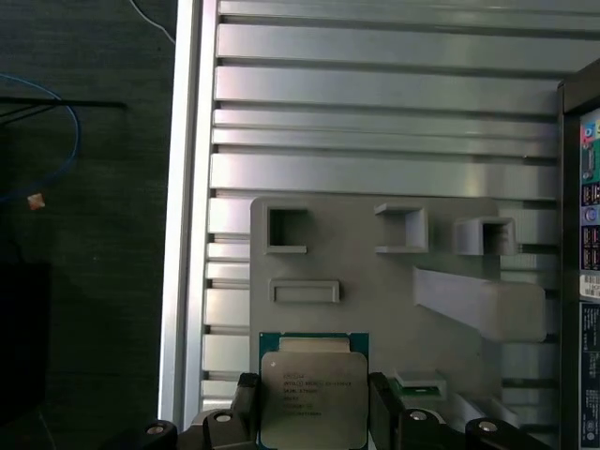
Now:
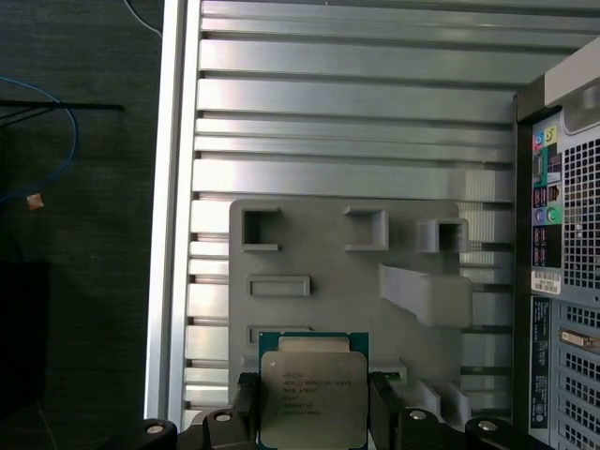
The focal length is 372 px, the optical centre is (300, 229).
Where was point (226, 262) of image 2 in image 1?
[247, 266]
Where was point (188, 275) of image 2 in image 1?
[205, 279]
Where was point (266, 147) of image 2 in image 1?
[291, 140]
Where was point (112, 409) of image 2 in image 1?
[115, 414]
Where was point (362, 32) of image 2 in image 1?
[392, 16]
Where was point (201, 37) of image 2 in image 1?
[218, 22]
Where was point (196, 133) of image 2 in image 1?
[213, 125]
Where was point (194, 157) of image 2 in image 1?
[212, 152]
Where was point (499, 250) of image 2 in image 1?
[541, 252]
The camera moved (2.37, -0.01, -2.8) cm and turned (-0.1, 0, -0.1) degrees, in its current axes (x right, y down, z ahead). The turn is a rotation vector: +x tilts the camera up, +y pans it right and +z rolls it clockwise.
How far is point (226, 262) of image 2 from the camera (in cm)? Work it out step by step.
Same point in image 1: (247, 266)
Lens distortion: small
With the camera's turn undone = (247, 266) rotated by (0.1, 0, 0.1) degrees = (247, 265)
Disparity in x = 247 - 226 = 21 px
Pixels from centre = 247 - 300 = -53 px
Depth = (focal length * move right - pixels from centre * move ahead) / disparity = (372 * 2.37 - (-53) * (-2.8)) / 21 = (881.64 - 148.4) / 21 = 733.24 / 21 = 34.9 cm
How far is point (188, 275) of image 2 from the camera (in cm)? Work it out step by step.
Same point in image 1: (205, 279)
Lens distortion: small
With the camera's turn undone = (205, 279) rotated by (0.1, 0, 0.1) degrees = (205, 278)
Disparity in x = 205 - 188 = 17 px
Pixels from centre = 205 - 300 = -95 px
Depth = (focal length * move right - pixels from centre * move ahead) / disparity = (372 * 2.37 - (-95) * (-2.8)) / 17 = (881.64 - 266) / 17 = 615.64 / 17 = 36.2 cm
